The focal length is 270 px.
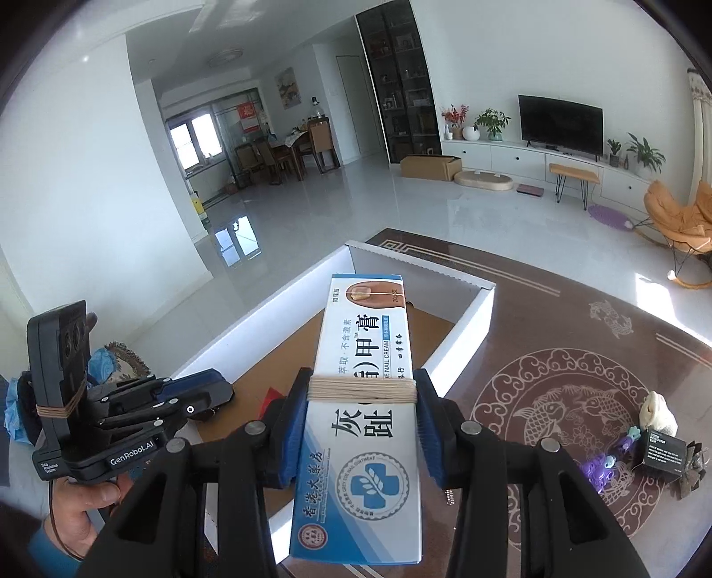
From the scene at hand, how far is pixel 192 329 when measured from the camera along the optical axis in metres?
1.515

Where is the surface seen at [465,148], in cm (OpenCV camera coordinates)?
(114.0, -171.8, 248.1)

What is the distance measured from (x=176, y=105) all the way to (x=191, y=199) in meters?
2.708

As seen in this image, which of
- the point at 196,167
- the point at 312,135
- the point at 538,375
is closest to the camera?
the point at 538,375

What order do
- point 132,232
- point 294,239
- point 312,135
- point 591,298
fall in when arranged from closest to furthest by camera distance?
1. point 591,298
2. point 132,232
3. point 294,239
4. point 312,135

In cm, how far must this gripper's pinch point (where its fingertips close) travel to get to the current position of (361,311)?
3.5

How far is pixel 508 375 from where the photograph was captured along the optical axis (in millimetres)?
362

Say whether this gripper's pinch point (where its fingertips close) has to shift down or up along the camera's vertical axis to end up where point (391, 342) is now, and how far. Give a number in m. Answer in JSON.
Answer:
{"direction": "up", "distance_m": 0.020}

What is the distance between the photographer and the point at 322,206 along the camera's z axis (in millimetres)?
2688

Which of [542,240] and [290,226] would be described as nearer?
[542,240]

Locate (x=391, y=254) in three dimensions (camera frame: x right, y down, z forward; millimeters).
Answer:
(55, -93, 491)

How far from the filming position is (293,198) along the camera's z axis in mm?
3212

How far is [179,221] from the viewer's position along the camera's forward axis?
161.3 centimetres

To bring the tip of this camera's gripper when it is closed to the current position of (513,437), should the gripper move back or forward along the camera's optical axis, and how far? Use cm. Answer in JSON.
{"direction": "forward", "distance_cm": 16.0}

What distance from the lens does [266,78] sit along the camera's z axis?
12.396 feet

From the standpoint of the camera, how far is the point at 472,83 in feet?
6.561

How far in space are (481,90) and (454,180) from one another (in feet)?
3.691

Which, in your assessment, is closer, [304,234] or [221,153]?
[304,234]

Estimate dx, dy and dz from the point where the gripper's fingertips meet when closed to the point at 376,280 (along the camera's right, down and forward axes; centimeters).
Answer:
(0.8, -5.1, 2.7)

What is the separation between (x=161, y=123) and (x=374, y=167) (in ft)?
9.798

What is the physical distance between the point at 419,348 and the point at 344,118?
458.4 centimetres

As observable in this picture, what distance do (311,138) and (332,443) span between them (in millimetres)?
4489

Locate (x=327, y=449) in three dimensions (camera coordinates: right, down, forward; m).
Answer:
(-0.012, 0.051, 0.087)

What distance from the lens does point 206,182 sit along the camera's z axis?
4.404 metres

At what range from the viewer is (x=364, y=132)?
4.026 metres

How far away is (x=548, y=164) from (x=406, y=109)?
1783mm

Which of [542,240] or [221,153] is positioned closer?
[542,240]
